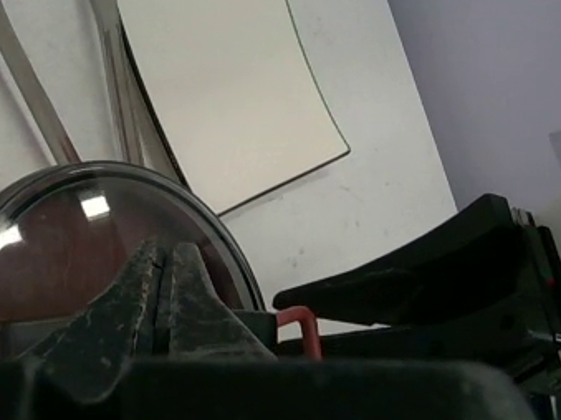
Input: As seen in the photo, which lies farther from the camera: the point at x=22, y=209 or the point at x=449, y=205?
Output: The point at x=449, y=205.
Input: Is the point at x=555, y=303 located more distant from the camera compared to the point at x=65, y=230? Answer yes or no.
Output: Yes.
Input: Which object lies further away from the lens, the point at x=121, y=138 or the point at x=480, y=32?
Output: The point at x=480, y=32.
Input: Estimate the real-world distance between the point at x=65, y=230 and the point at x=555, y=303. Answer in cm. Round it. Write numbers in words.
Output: Twenty centimetres.
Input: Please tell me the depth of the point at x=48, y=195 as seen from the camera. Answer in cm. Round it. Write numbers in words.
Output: Twenty-one centimetres.
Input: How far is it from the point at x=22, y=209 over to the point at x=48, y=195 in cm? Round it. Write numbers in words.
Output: One centimetre.
